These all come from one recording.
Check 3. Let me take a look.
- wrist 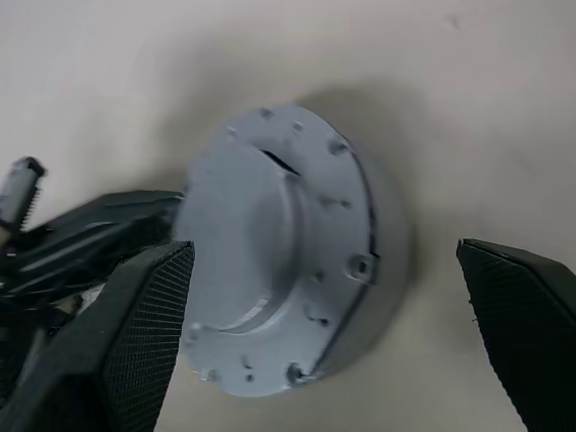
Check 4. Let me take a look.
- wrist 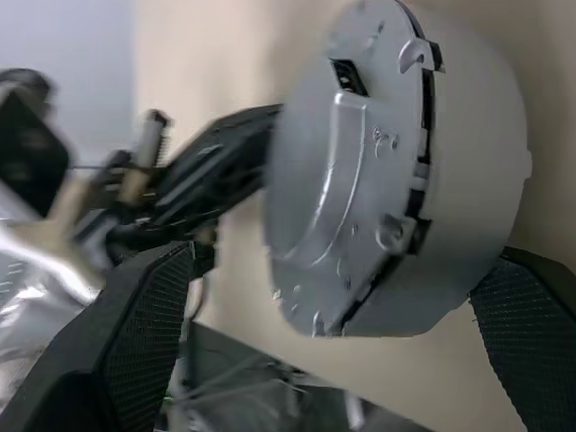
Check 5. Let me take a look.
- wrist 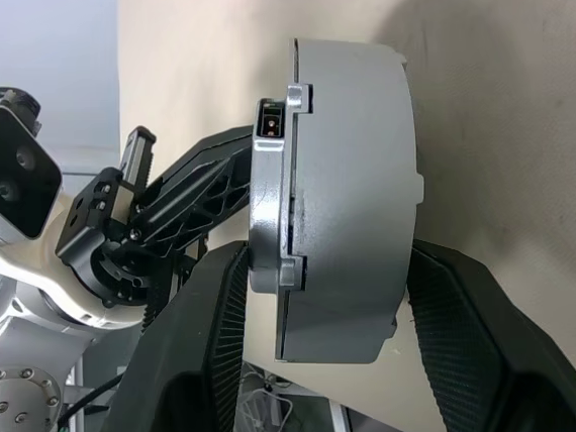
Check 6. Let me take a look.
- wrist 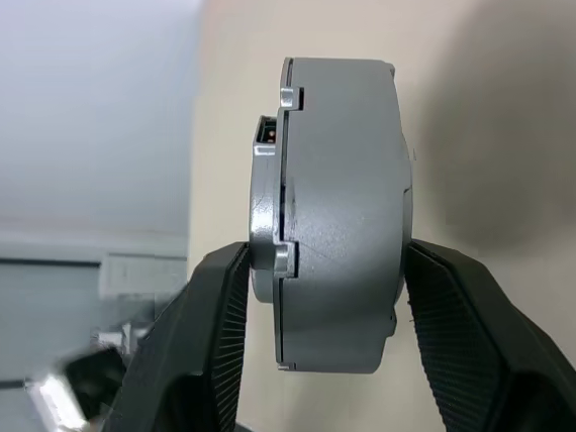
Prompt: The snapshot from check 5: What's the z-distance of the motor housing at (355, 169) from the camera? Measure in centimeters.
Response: 8.0 centimetres.

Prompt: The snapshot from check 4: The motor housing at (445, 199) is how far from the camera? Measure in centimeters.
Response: 6.9 centimetres.

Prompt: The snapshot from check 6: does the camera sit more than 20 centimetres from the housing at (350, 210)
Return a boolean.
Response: False

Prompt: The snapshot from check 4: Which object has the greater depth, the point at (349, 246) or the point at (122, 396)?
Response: The point at (349, 246).

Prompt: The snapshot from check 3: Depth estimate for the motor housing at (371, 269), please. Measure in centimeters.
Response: 10.4 centimetres.

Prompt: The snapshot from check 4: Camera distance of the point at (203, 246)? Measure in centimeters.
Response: 16.7 centimetres.

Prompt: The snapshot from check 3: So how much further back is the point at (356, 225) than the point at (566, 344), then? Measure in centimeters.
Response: 4.3 centimetres.

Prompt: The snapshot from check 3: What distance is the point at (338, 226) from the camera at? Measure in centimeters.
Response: 11.0 centimetres.

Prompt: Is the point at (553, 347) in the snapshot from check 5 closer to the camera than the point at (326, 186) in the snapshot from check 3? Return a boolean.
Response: True

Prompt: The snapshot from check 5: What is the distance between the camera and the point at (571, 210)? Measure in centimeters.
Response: 9.1 centimetres.

